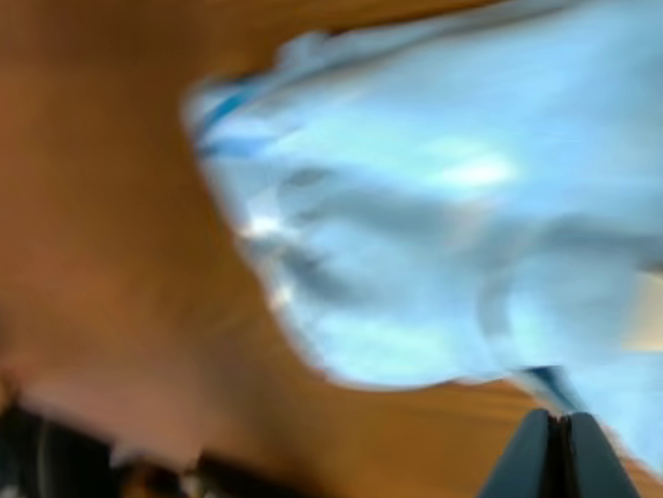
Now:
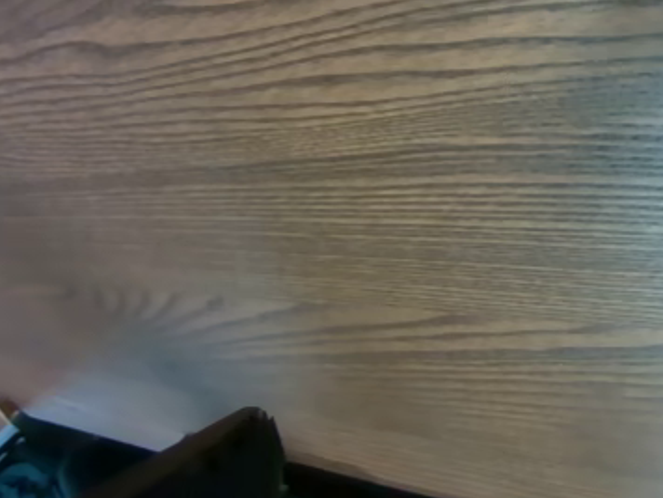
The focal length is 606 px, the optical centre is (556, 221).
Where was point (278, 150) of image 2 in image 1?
hidden
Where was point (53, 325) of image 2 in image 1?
[92, 322]
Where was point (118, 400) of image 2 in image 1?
[136, 405]
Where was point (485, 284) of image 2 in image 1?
hidden
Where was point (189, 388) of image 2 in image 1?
[225, 409]
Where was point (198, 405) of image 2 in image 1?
[229, 427]
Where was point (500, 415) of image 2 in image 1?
hidden
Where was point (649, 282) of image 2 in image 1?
out of view
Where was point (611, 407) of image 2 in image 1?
out of view
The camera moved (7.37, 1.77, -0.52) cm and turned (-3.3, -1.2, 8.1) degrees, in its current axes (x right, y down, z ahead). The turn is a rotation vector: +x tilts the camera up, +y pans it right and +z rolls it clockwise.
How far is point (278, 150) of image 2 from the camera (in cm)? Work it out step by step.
Same point in image 1: hidden, so can't triangulate
Estimated depth ≈ 26.2 cm
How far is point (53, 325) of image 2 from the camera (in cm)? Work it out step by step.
Same point in image 1: (92, 322)
Lens distortion: too large to triangulate
Estimated depth ≈ 52.4 cm
